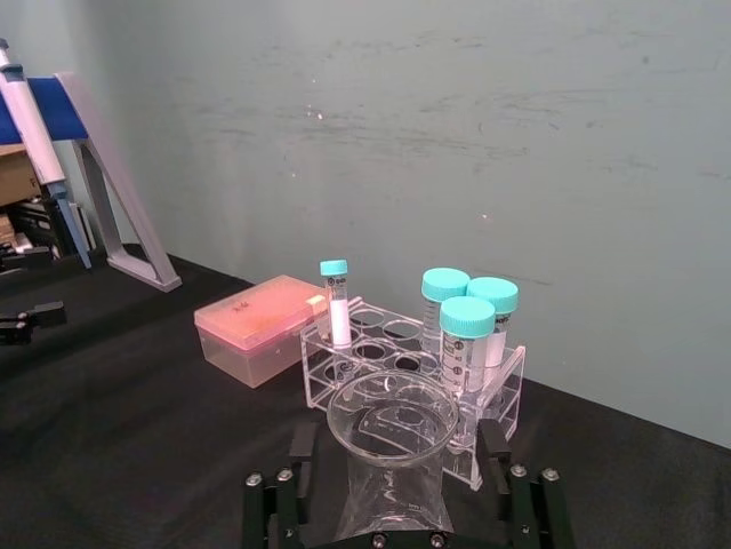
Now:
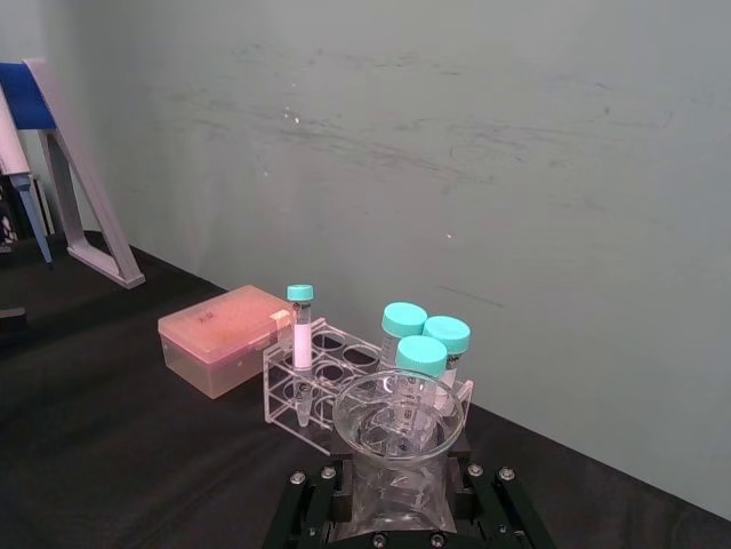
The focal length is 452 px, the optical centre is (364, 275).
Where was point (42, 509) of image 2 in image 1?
[90, 499]
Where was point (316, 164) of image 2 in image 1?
[343, 158]
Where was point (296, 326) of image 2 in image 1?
[332, 303]
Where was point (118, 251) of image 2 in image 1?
[154, 255]
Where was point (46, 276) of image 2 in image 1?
[87, 286]
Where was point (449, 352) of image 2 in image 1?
[497, 312]
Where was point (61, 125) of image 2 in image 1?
[92, 133]
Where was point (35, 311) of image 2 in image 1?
[79, 318]
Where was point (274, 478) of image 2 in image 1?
[320, 462]
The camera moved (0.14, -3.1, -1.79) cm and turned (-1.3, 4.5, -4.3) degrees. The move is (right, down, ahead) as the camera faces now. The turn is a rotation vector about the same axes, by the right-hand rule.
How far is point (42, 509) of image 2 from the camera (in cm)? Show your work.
Match in image 1: (90, 499)
Lens distortion: small
Corrected for the turn = (90, 499) rotated by (1.3, -4.5, 4.3) degrees = (26, 475)
Shift in y = 475 − 509 = -34 px
Pixels from centre = 475 − 275 = 200 px
Depth = (focal length × move down − pixels from centre × move ahead) ÷ shift = (452 × (-3.1) − 200 × (-1.79)) ÷ (-34) = (-1401.2 − (-358)) ÷ (-34) = -1043.2 ÷ (-34) = 30.7 cm
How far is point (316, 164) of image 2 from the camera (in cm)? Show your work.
Match in image 1: (343, 158)
Lens distortion: small
Corrected for the turn = (343, 158) rotated by (1.3, -4.5, 4.3) degrees = (316, 144)
Shift in y = 144 − 164 = -20 px
Pixels from centre = 144 − 275 = -131 px
Depth = (focal length × move down − pixels from centre × move ahead) ÷ shift = (452 × (-3.1) − (-131) × (-1.79)) ÷ (-20) = (-1401.2 − 234.49) ÷ (-20) = -1635.69 ÷ (-20) = 81.8 cm
